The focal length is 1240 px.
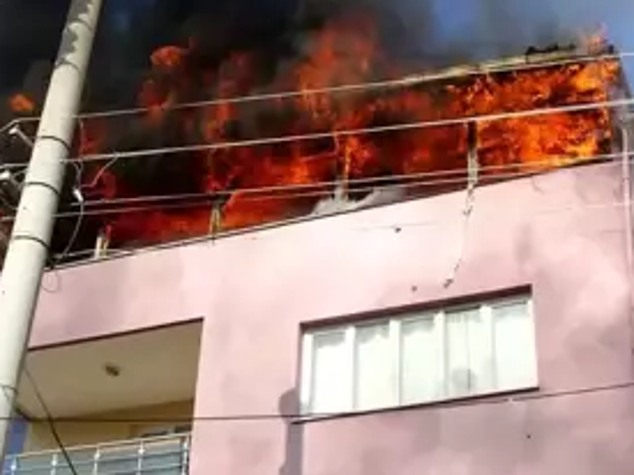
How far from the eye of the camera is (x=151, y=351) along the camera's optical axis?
18.1 meters

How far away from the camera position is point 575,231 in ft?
52.1

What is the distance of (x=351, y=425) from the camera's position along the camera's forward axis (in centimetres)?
1533

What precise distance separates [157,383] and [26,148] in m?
9.26

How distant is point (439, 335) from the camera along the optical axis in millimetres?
15865

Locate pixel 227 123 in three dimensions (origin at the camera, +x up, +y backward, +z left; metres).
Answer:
(2.13, -23.14, 1.68)

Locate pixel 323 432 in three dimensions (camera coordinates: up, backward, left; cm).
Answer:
(-237, -1545, -9)

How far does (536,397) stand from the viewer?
14.7m

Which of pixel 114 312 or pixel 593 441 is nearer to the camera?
pixel 593 441

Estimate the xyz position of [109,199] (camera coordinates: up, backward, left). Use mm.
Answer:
(623, -20250, 3373)

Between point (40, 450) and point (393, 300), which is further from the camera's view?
point (40, 450)

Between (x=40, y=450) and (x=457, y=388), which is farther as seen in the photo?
(x=40, y=450)

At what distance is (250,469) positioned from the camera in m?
15.5

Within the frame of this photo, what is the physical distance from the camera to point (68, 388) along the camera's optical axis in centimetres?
1926

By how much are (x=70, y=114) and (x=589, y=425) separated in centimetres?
762

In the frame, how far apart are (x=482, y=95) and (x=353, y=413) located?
624 cm

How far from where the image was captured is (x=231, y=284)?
17.3 metres

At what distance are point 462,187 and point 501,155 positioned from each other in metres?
1.42

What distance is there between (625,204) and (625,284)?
1336 mm

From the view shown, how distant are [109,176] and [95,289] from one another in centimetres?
359

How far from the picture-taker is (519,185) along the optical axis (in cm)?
1651
